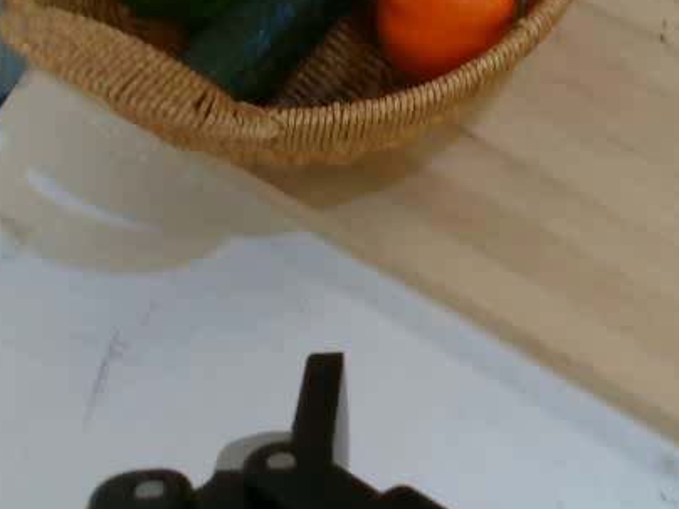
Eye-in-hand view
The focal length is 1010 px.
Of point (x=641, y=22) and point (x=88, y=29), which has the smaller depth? Point (x=88, y=29)
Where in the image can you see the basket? (x=261, y=123)
